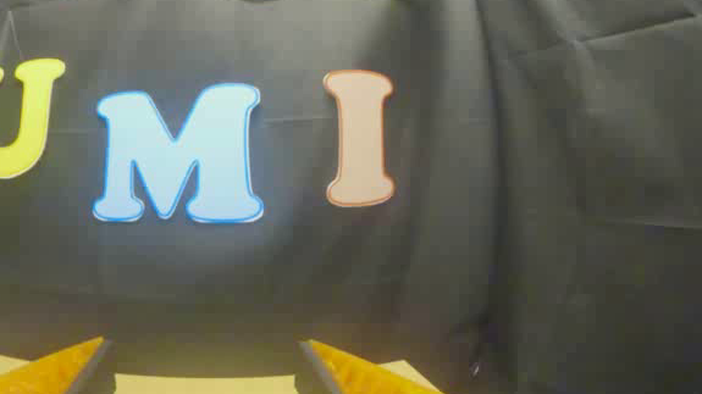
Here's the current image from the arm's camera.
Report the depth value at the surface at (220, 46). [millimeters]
635 millimeters

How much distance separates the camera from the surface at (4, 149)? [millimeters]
479 millimeters

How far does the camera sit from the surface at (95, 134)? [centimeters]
55.7 centimeters

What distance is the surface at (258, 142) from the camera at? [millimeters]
651 millimeters

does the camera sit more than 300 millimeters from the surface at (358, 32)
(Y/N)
Y

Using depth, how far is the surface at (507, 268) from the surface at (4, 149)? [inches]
40.1 inches

